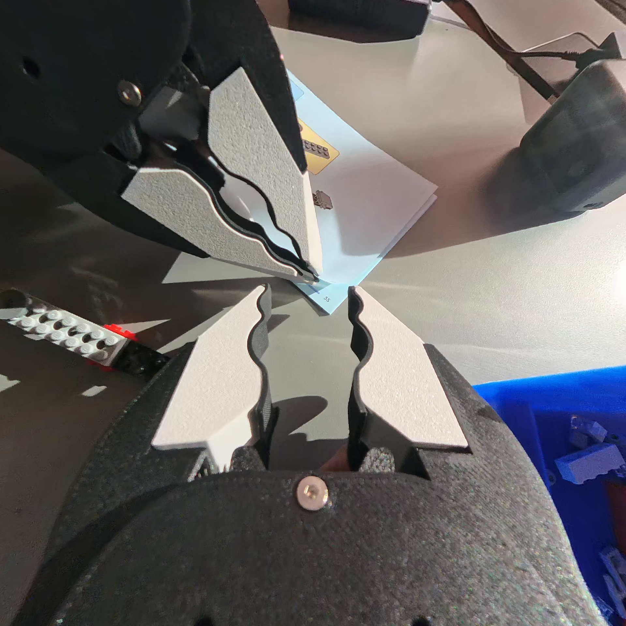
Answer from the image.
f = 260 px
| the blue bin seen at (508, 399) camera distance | 4.2 inches |
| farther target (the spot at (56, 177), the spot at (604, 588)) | the spot at (604, 588) |
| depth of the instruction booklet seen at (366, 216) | 7.4 inches |
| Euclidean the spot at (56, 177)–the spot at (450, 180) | 9.2 inches |
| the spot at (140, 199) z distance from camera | 4.1 inches |
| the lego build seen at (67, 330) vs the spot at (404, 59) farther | the spot at (404, 59) |
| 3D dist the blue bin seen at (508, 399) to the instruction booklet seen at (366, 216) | 5.4 inches |
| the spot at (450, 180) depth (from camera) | 8.0 inches |
